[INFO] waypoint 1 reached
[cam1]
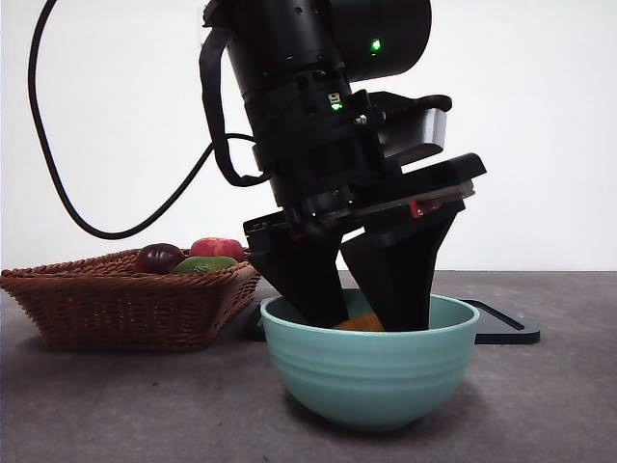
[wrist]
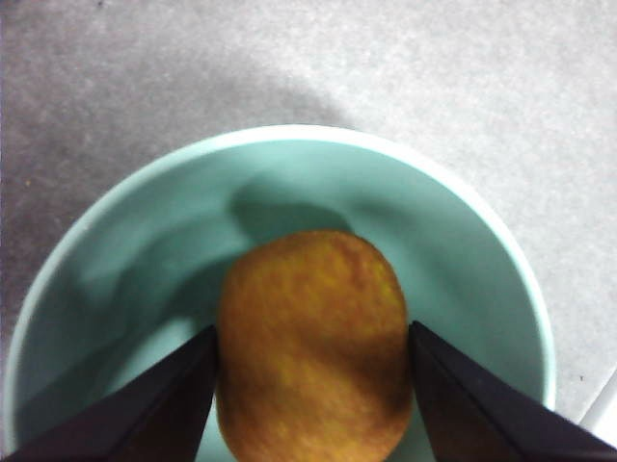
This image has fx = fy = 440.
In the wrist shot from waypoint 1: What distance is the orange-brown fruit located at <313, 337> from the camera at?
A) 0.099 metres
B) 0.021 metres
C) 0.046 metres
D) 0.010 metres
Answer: A
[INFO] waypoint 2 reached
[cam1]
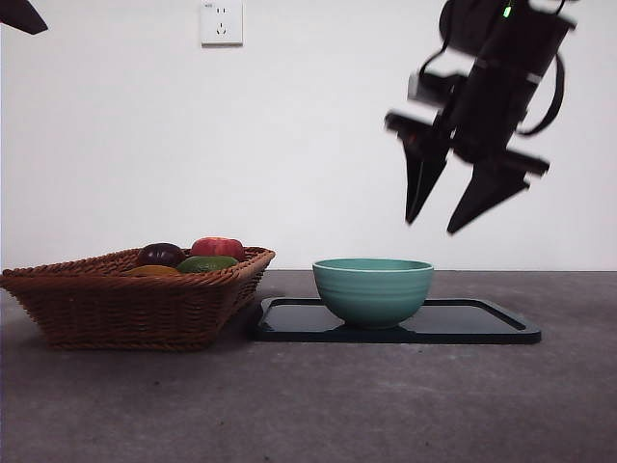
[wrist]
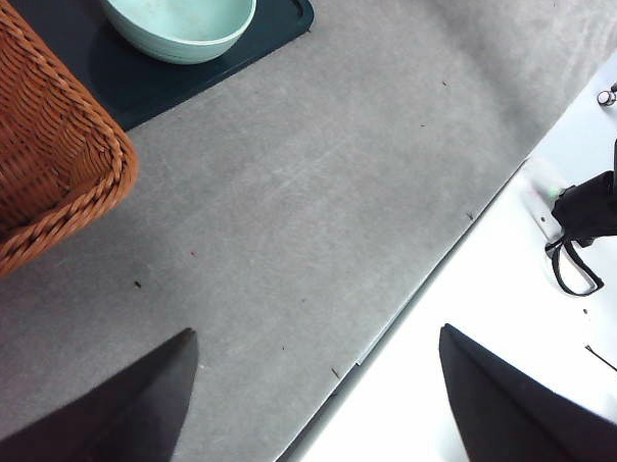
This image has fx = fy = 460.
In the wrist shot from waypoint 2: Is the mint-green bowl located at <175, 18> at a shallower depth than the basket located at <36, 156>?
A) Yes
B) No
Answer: B
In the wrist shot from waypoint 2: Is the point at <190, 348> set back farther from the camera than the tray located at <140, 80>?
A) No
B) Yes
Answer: A
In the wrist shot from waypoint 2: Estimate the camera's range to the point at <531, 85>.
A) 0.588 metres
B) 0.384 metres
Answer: A
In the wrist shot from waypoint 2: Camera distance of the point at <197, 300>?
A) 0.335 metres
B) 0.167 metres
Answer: A
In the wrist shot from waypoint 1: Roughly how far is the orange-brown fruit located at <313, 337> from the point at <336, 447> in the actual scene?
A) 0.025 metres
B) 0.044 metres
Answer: A
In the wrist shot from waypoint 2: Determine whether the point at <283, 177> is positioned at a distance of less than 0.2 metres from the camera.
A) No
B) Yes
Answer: A
